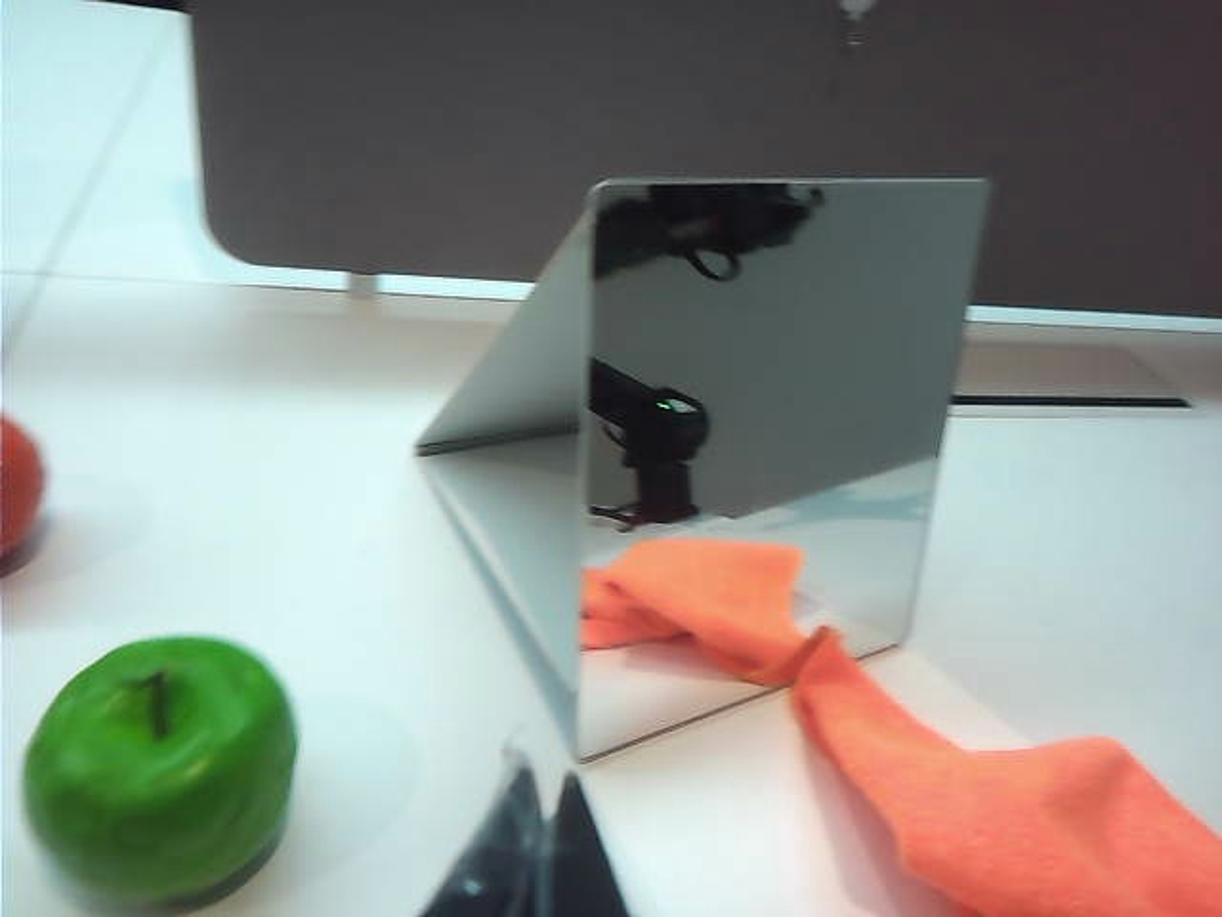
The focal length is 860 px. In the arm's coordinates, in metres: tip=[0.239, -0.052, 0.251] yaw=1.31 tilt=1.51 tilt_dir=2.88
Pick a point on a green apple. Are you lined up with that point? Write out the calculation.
Green apple: pixel (161, 765)
Where the gripper would land, going straight down: below the image
Error right in the image ≈ -0.111 m
Error up in the image ≈ 0.109 m
Image right, in the arm's axes = (cos(yaw), sin(yaw)) = (cos(1.31), sin(1.31)) = (0.258, 0.966)
Image up, in the arm's axes = (-sin(yaw), cos(yaw)) = (-0.966, 0.258)
Move = error right * image right + error up * image up = -0.111 * (0.258, 0.966) + 0.109 * (-0.966, 0.258) = (-0.134, -0.079) m
New position = tip + move = (0.239, -0.052) + (-0.134, -0.079) = (0.105, -0.131) m
Distance to move = sqrt((-0.134)^2 + (-0.079)^2) = 0.156 m
Lined up (within 0.02 m)? 0.156 >= 0.02, so no
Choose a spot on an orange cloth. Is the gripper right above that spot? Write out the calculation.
Orange cloth: pixel (1012, 801)
Where the gripper would land, going straight down: below the image
Error right in the image ≈ 0.177 m
Error up in the image ≈ 0.147 m
Image right, in the arm's axes = (cos(yaw), sin(yaw)) = (cos(1.31), sin(1.31)) = (0.258, 0.966)
Image up, in the arm's axes = (-sin(yaw), cos(yaw)) = (-0.966, 0.258)
Move = error right * image right + error up * image up = 0.177 * (0.258, 0.966) + 0.147 * (-0.966, 0.258) = (-0.096, 0.209) m
New position = tip + move = (0.239, -0.052) + (-0.096, 0.209) = (0.143, 0.157) m
Distance to move = sqrt((-0.096)^2 + 0.209^2) = 0.230 m
Lined up (within 0.02 m)? 0.230 >= 0.02, so no
